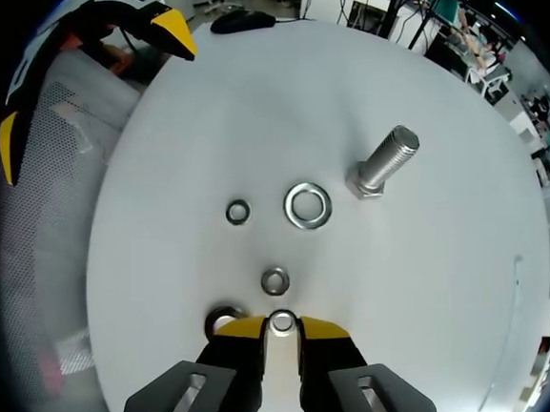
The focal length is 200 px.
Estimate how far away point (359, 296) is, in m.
0.130
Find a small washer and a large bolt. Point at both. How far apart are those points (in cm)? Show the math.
Small washer: pixel (319, 220), depth ≈ 14.1 cm
Large bolt: pixel (368, 175), depth ≈ 12.6 cm
Difference across the image ≈ 4.5 cm
Depth difference = 14.1 − 12.6 = 1.5 cm
Total distance = √(difference across the image² + depth difference²) = √(4.5² + 1.5²) = 4.7 cm
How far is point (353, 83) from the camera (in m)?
0.175
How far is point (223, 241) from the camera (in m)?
0.138
